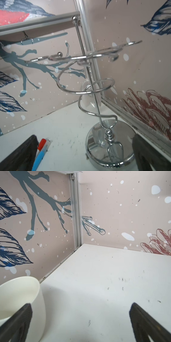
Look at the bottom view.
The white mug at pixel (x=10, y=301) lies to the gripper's left.
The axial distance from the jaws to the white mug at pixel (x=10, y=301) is 6 cm.
